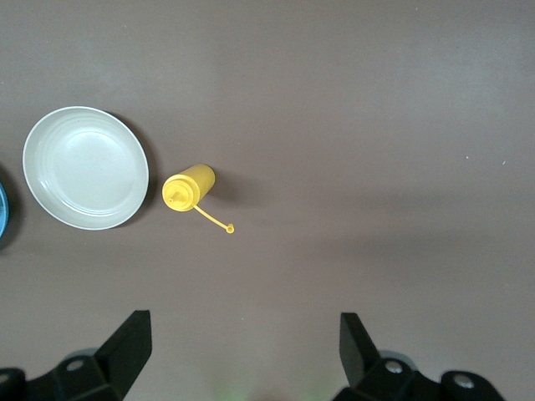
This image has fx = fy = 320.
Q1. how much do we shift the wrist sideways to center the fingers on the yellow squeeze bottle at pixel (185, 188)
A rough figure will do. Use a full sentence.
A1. Relative to the jaws, the side-to-side position of the yellow squeeze bottle at pixel (185, 188) is 9 centimeters to the left.

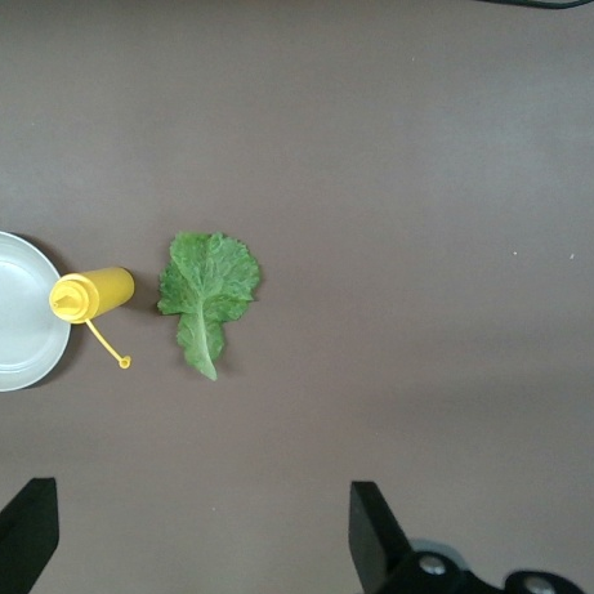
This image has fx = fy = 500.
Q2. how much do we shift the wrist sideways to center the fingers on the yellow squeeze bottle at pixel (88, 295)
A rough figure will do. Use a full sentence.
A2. Relative to the jaws, the side-to-side position of the yellow squeeze bottle at pixel (88, 295) is 13 centimeters to the left.

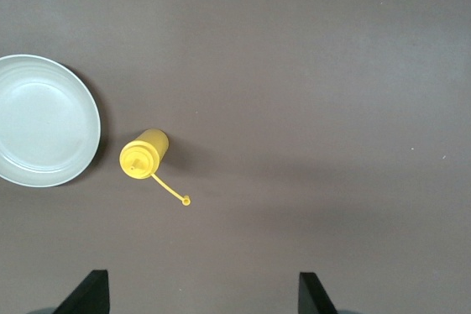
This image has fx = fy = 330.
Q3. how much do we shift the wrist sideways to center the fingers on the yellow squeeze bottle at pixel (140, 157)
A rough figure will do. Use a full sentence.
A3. Relative to the jaws, the side-to-side position of the yellow squeeze bottle at pixel (140, 157) is 9 centimeters to the left.

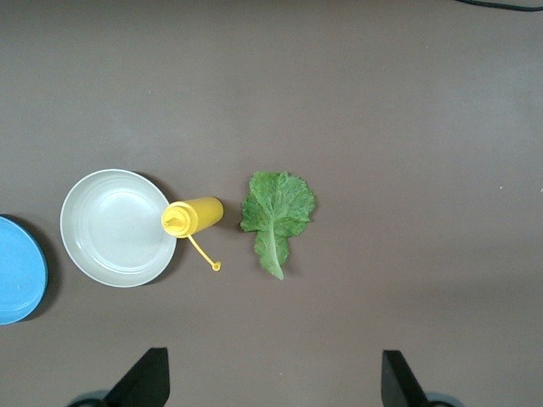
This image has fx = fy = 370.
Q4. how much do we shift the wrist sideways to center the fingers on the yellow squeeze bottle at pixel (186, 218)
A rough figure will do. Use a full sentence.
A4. Relative to the jaws, the side-to-side position of the yellow squeeze bottle at pixel (186, 218) is 13 centimeters to the left.

